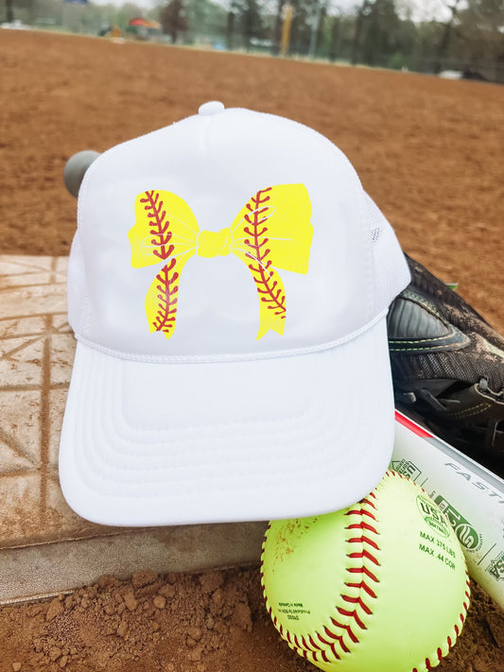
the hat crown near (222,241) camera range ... 18.0 inches.
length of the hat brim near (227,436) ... 6.5 inches.
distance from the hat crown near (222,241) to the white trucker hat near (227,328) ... 1.9 inches.
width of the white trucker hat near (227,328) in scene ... 6.6 inches.
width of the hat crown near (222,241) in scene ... 6.8 inches.
